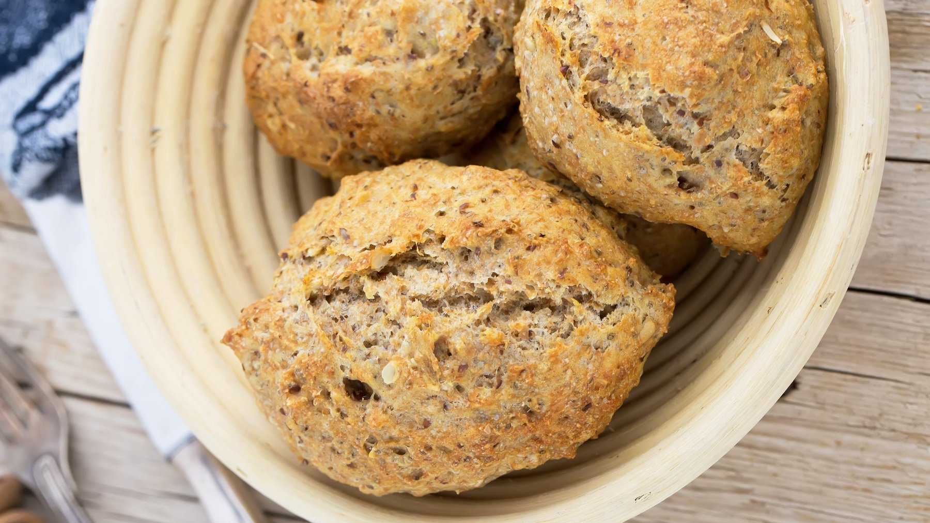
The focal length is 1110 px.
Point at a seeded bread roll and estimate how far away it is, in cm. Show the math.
Location: (446, 327)
Edge pixels: (242, 361), (673, 294)
Size in the image = sqrt((673 - 242)^2 + (361 - 294)^2) = 436 px
True size: about 11.5 cm
Depth = focal length * true size / size in the image = 1110 * 11.5 / 436 = 29.3 cm
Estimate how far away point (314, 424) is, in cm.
30.2
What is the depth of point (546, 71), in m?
0.291
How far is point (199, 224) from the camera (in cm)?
36.5
